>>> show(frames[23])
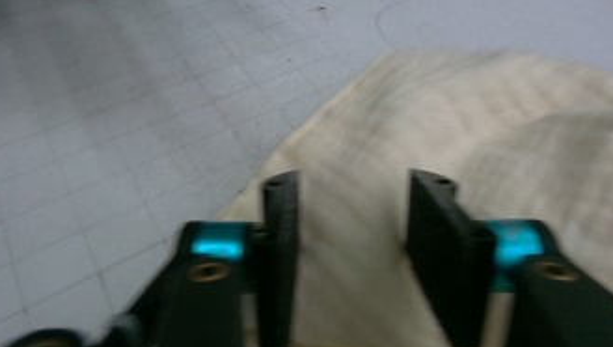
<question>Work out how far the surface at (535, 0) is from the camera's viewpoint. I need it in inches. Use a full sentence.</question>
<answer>The z-distance from the camera to the surface at (535, 0) is 10.3 inches.</answer>
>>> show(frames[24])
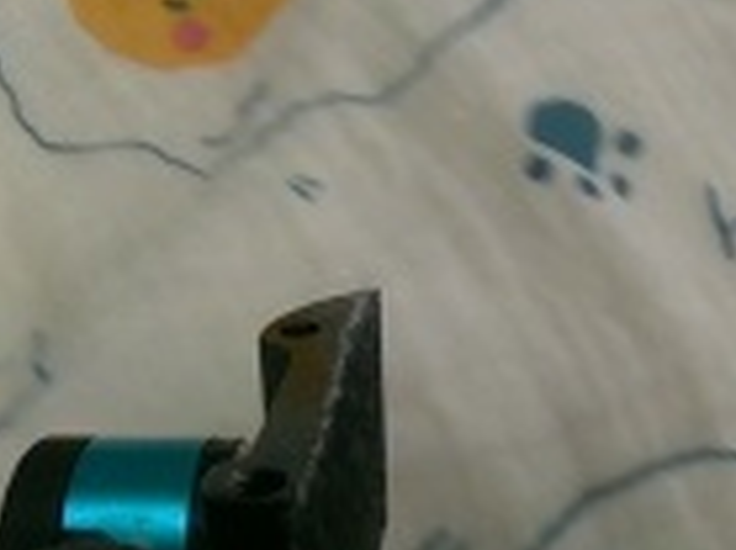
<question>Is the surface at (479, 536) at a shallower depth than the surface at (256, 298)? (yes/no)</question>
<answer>yes</answer>
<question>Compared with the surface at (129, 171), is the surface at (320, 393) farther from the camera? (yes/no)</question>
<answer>no</answer>
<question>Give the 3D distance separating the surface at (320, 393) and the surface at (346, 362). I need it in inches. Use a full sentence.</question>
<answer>As the crow flies, the surface at (320, 393) to the surface at (346, 362) is 0.3 inches.</answer>
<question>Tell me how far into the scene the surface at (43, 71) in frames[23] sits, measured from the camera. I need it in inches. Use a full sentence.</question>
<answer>Judging by eye, the surface at (43, 71) in frames[23] is 8.0 inches from the camera.</answer>
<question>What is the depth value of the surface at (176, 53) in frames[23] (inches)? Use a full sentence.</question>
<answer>Relative to the camera, the surface at (176, 53) in frames[23] sits at a depth of 8.5 inches.</answer>
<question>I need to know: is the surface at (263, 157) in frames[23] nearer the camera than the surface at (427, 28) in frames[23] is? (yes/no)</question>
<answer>yes</answer>
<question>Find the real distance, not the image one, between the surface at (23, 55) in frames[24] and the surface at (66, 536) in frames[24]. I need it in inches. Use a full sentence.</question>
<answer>The segment joining the surface at (23, 55) in frames[24] and the surface at (66, 536) in frames[24] has a length of 4.4 inches.</answer>
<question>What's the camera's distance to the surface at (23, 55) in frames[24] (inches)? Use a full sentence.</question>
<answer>The camera is separated from the surface at (23, 55) in frames[24] by 6.8 inches.</answer>
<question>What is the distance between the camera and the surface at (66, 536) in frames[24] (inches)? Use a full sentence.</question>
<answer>Relative to the camera, the surface at (66, 536) in frames[24] sits at a depth of 3.0 inches.</answer>
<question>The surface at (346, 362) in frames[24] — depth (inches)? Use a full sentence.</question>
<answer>From where the picture was taken, the surface at (346, 362) in frames[24] is about 3.5 inches away.</answer>
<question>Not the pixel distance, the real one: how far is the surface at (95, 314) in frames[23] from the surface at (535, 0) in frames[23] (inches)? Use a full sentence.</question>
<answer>distance from the surface at (95, 314) in frames[23] to the surface at (535, 0) in frames[23] is roughly 11.7 inches</answer>
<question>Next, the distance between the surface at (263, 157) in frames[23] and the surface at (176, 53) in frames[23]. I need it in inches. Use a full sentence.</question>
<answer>The actual distance between the surface at (263, 157) in frames[23] and the surface at (176, 53) in frames[23] is close to 3.4 inches.</answer>
